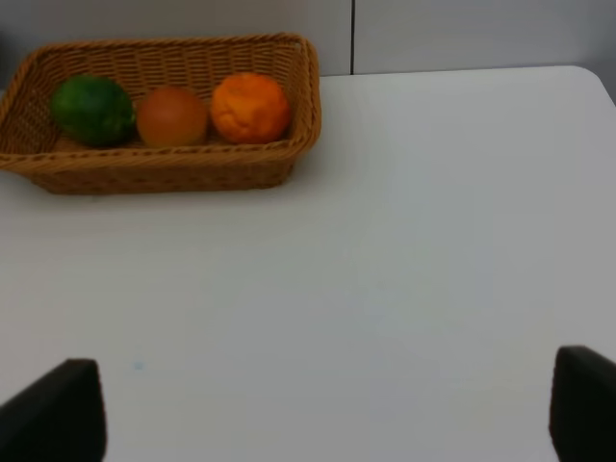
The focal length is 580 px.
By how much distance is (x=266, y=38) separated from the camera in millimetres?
604

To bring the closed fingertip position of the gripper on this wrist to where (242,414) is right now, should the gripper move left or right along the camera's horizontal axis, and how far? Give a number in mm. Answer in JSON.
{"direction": "left", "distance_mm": 48}

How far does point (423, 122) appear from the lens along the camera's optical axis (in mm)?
612

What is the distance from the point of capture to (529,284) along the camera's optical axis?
0.462 meters

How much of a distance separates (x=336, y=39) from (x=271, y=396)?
0.407m

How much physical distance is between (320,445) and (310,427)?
13 mm

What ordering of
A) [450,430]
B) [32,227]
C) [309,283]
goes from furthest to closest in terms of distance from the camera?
[32,227]
[309,283]
[450,430]

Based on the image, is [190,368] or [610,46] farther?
[610,46]

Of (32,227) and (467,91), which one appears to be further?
(467,91)

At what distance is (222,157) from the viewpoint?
1.578ft

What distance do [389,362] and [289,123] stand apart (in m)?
0.264

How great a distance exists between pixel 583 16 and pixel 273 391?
0.517 metres

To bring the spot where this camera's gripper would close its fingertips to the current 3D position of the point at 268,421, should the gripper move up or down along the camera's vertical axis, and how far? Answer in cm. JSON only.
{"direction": "down", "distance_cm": 9.5}

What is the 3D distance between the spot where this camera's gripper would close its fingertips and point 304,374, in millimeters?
304

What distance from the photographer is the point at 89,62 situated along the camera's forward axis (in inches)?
23.77

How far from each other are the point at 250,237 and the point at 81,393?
40.2 cm

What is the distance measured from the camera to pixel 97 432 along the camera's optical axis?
0.116 metres

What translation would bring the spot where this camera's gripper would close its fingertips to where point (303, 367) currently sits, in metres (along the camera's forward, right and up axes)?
(0.300, -0.006, -0.065)

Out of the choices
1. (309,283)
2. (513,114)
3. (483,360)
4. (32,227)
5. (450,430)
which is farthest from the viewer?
(513,114)

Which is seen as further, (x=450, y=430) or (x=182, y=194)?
(x=182, y=194)

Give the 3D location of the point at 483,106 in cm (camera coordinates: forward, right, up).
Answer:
(62.8, 19.1, 13.9)

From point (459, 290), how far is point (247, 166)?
0.207 meters

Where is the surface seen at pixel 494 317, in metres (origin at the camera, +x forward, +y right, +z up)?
(0.442, 0.143, -0.062)

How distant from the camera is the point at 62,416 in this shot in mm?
102

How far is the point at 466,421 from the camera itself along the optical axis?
38.8cm

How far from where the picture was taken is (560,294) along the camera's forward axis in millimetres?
454

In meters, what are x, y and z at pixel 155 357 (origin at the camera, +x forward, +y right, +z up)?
(0.430, -0.111, -0.090)
